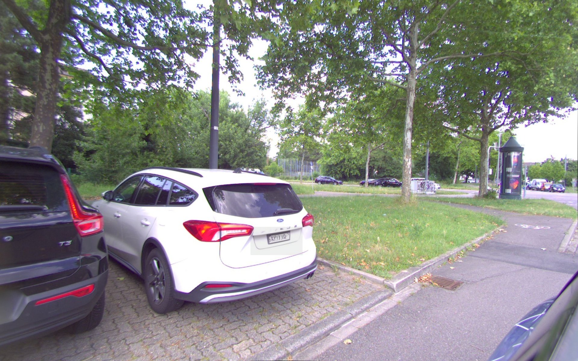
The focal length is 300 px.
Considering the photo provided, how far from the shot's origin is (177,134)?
21423mm

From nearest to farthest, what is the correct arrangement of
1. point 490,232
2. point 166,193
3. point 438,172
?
point 166,193, point 490,232, point 438,172

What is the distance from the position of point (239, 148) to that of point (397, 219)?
62.9ft

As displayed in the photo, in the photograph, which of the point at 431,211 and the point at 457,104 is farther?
the point at 457,104

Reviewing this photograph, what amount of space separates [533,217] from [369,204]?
19.7 feet

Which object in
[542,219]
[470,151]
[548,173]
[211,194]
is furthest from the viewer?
[548,173]

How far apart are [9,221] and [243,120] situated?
26302mm

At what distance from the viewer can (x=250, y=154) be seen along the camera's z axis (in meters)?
27.8

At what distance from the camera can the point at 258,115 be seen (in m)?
27.2

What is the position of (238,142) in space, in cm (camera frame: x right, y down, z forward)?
(-386, -276, 2482)

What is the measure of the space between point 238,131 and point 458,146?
48.4 m

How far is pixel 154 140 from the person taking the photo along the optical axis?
22.9m

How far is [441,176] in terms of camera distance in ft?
213

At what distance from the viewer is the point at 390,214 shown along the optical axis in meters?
9.27

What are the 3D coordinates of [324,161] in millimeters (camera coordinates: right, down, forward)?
(8491, -3372, 64991)

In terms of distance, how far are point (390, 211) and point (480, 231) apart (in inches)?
116

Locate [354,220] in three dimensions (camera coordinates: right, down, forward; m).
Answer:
(1.94, 1.18, 8.39)

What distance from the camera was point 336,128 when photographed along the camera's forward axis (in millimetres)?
36274

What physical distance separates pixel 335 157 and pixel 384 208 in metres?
53.6

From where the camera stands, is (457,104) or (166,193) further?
(457,104)

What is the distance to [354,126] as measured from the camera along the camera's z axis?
1926cm

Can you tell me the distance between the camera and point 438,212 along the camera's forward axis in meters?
10.5

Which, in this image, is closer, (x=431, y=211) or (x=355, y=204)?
(x=431, y=211)
